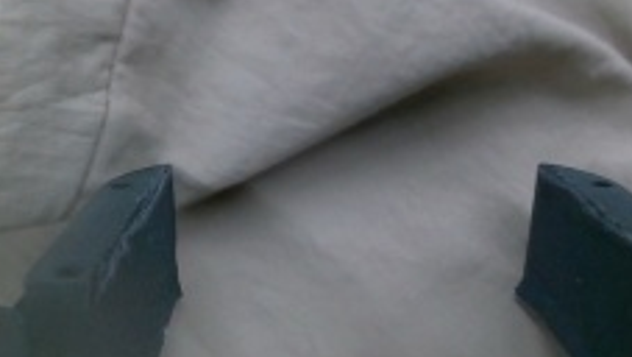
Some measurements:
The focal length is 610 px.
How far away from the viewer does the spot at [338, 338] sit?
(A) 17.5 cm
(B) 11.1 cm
(B) 11.1 cm
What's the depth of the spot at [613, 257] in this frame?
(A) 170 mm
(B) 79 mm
(B) 79 mm
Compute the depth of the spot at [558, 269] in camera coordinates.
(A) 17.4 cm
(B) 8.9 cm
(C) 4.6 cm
(B) 8.9 cm
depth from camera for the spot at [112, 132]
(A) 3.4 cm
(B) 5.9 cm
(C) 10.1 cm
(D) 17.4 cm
(C) 10.1 cm
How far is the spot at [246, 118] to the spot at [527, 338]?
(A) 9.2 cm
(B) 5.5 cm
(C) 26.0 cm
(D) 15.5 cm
(B) 5.5 cm
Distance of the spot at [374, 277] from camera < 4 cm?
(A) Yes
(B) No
(B) No
